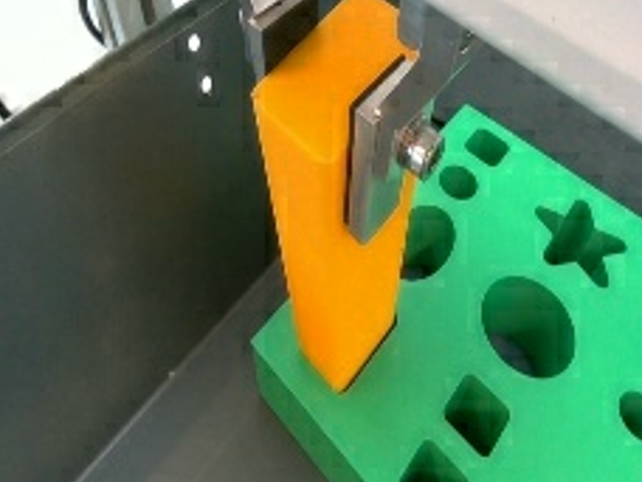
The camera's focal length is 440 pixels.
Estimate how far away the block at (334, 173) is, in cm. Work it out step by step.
Real size ≈ 14.6 cm
Edges: (325, 20), (348, 383)
Size in the image = √((348 − 325)² + (383 − 20)²) = 364 px
Depth = focal length × real size / size in the image = 440 × 14.6 / 364 = 17.6 cm
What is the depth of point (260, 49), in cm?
12.4
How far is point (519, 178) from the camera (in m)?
0.32
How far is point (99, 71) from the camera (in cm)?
21.6
